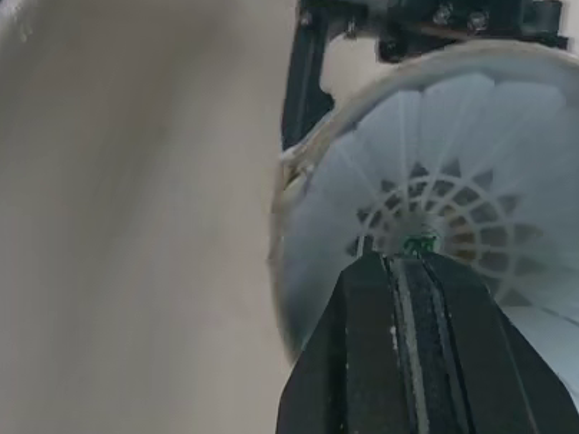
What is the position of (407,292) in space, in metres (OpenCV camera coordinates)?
(0.016, 0.010, 0.072)

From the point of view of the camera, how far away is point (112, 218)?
0.713 feet

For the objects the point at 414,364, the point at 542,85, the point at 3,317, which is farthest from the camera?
the point at 3,317

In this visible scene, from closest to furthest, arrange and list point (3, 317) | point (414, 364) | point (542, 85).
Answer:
1. point (414, 364)
2. point (542, 85)
3. point (3, 317)

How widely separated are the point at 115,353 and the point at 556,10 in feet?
0.573

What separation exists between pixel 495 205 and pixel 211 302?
12.2 centimetres

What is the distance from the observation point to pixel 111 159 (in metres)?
0.228

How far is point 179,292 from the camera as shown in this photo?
207 millimetres

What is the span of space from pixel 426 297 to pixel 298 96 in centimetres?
9.4

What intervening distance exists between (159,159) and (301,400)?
18.1 cm

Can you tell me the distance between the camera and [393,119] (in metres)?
0.100

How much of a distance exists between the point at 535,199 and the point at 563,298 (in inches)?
0.82

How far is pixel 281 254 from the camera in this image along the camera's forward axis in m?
0.103

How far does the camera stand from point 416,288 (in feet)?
0.241

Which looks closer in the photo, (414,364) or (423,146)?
(414,364)

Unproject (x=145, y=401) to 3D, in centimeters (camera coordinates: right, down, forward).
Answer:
(-4.7, 6.1, 19.0)

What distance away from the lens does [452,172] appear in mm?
110

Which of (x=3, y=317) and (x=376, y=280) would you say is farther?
(x=3, y=317)

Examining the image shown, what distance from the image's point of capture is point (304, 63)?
155mm

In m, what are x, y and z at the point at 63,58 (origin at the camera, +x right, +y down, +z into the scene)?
(-0.095, -0.067, 0.248)

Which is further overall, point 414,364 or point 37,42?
point 37,42

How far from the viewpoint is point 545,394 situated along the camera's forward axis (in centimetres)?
5.9
